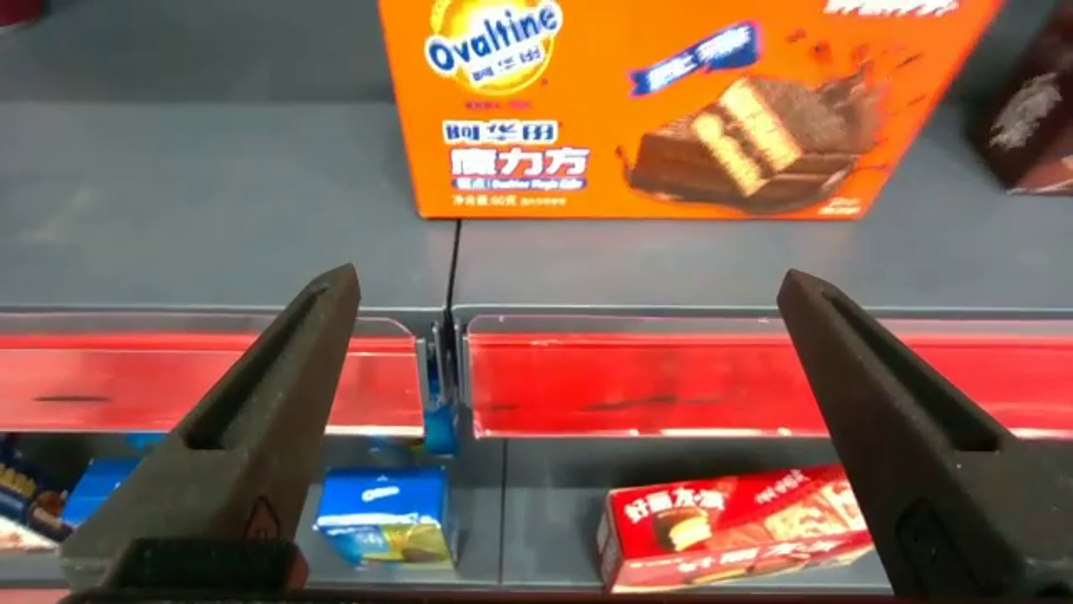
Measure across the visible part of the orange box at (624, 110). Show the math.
True size ≈ 19.2 cm
Opposite edges: (398, 110), (931, 110)
Apparent size = 931 - 398 = 533 px
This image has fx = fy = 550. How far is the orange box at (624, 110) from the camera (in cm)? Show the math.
Depth = focal length × true size / apparent size = 550 × 19.2 / 533 = 19.8 cm
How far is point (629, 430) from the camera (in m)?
0.219
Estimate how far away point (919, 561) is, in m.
0.078
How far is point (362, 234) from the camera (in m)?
0.214
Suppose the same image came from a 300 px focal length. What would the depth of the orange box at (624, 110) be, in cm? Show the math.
Depth = focal length × true size / apparent size = 300 × 19.2 / 533 = 10.8 cm
